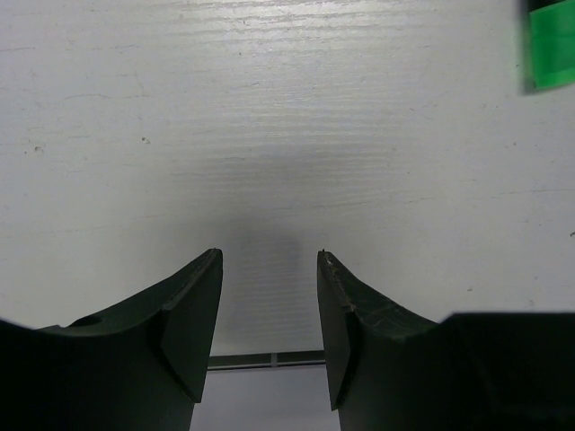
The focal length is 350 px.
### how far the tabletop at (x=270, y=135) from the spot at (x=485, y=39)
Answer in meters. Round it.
0.10

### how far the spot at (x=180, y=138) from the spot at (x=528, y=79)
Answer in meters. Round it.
0.16

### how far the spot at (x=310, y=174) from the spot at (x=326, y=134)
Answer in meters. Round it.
0.02

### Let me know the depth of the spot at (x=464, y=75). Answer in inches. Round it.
6

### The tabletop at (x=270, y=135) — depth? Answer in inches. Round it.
7

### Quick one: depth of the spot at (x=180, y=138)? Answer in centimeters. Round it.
17

